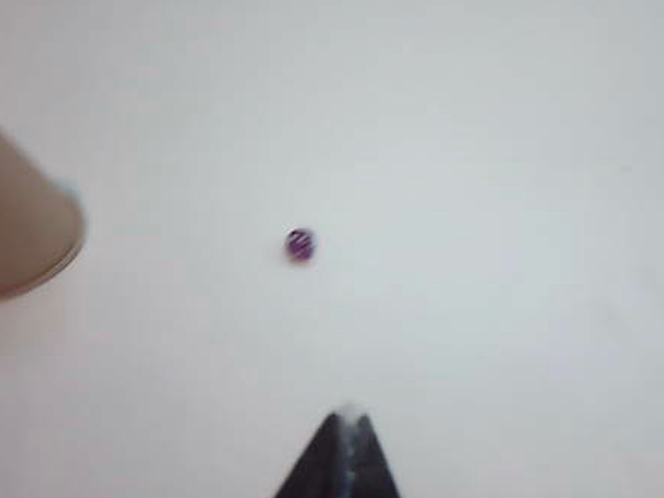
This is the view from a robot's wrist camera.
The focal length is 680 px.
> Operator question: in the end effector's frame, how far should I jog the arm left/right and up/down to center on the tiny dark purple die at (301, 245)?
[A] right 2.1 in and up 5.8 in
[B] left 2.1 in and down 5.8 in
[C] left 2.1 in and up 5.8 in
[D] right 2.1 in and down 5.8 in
B
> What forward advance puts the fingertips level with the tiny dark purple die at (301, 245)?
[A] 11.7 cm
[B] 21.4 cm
B
